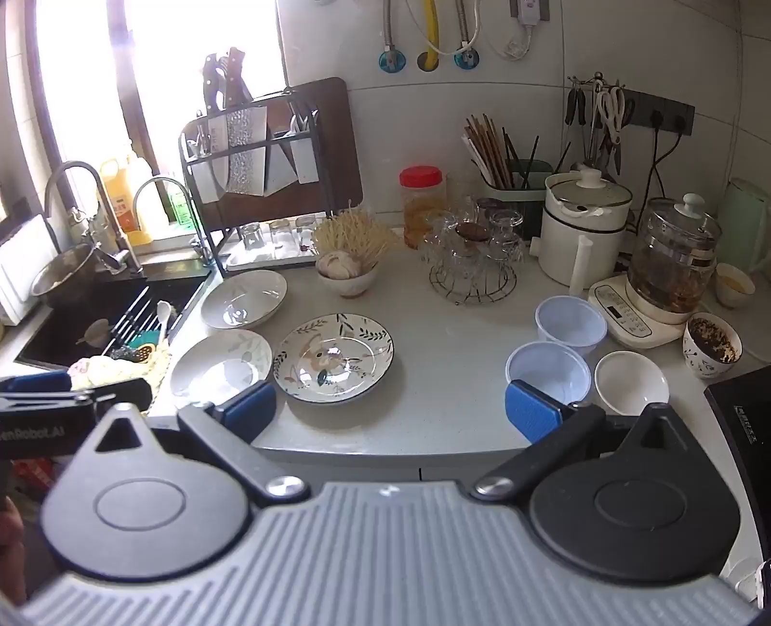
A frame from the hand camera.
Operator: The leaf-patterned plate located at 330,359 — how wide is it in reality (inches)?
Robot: 7.3in
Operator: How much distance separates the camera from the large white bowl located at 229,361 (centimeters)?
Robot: 55.5cm
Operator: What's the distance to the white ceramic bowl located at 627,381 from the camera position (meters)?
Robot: 0.426m
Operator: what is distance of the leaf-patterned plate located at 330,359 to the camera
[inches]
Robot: 21.2in
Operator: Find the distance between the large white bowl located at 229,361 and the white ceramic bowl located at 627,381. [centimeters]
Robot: 63.6cm
